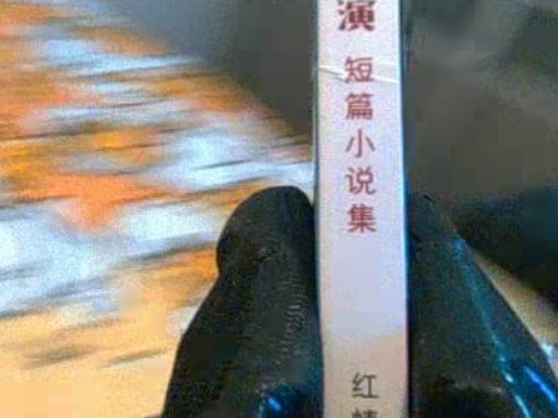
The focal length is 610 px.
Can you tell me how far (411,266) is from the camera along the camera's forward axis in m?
0.073

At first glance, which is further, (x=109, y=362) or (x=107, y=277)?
(x=107, y=277)

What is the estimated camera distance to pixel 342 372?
2.67 inches

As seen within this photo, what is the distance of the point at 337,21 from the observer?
69 millimetres

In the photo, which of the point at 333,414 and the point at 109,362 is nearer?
the point at 333,414

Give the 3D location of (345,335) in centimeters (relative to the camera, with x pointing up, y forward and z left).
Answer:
(-1.4, 6.8, -0.7)

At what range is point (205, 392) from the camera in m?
0.061

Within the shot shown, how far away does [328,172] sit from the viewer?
0.068 m

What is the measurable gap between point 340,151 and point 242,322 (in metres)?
0.022

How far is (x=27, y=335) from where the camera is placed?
1.203 feet

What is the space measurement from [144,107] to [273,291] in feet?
2.427

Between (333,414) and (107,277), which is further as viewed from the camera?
(107,277)

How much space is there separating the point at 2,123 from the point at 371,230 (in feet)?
2.011

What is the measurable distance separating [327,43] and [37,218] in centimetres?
47.2

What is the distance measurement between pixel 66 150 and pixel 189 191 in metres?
0.127

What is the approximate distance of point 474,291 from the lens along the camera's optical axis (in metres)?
0.067

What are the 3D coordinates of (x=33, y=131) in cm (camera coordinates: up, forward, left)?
(7.8, 60.9, 24.7)

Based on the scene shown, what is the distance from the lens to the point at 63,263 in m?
0.456

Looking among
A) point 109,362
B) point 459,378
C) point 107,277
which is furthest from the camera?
point 107,277

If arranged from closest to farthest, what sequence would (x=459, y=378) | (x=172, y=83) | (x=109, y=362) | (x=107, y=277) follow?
1. (x=459, y=378)
2. (x=109, y=362)
3. (x=107, y=277)
4. (x=172, y=83)

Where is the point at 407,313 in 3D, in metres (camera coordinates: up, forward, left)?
(-0.012, 0.068, -0.014)

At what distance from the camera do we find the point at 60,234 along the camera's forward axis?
1.601ft
